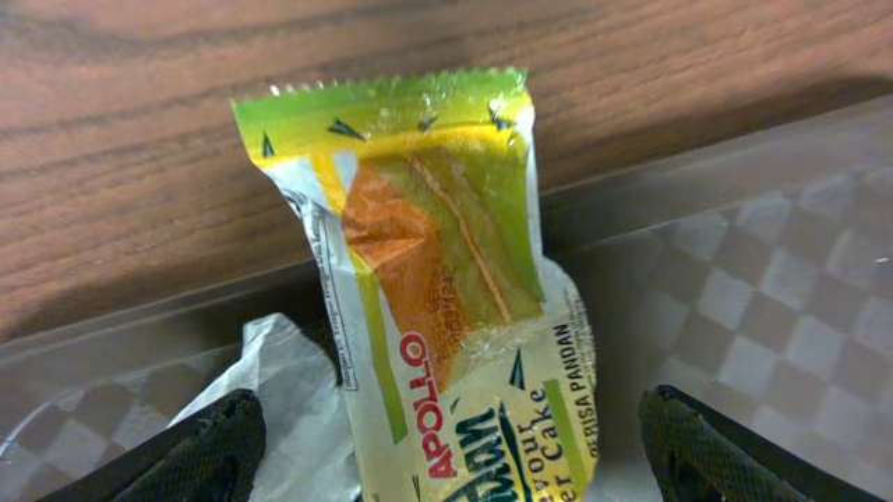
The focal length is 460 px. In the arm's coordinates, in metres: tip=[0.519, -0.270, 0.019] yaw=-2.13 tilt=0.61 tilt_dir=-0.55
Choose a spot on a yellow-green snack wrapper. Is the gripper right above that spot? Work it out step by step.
Yellow-green snack wrapper: at (434, 280)
Going straight down, the gripper lands at: (445, 412)
Error right in the picture ≈ -0.002 m
Error up in the picture ≈ 0.027 m
Picture right, in the arm's axes = (cos(yaw), sin(yaw)) = (cos(-2.13), sin(-2.13)) = (-0.531, -0.848)
Picture up, in the arm's axes = (-sin(yaw), cos(yaw)) = (0.848, -0.531)
Move = error right × picture right + error up × picture up = -0.002 × (-0.531, -0.848) + 0.027 × (0.848, -0.531) = (0.024, -0.013) m
Target = tip + move = (0.519, -0.270) + (0.024, -0.013) = (0.543, -0.283) m
Distance to move = √(0.024² + (-0.013)²) = 0.027 m
Lined up (within 0.02 m)? 0.027 ≥ 0.02, so no
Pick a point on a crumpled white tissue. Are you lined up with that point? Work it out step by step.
Crumpled white tissue: at (281, 398)
Going straight down, the gripper lands at: (445, 412)
Error right in the picture ≈ -0.033 m
Error up in the picture ≈ 0.003 m
Picture right, in the arm's axes = (cos(yaw), sin(yaw)) = (cos(-2.13), sin(-2.13)) = (-0.531, -0.848)
Picture up, in the arm's axes = (-sin(yaw), cos(yaw)) = (0.848, -0.531)
Move = error right × picture right + error up × picture up = -0.033 × (-0.531, -0.848) + 0.003 × (0.848, -0.531) = (0.020, 0.026) m
Target = tip + move = (0.519, -0.270) + (0.020, 0.026) = (0.539, -0.244) m
Distance to move = √(0.020² + 0.026²) = 0.033 m
Lined up (within 0.02 m)? 0.033 ≥ 0.02, so no
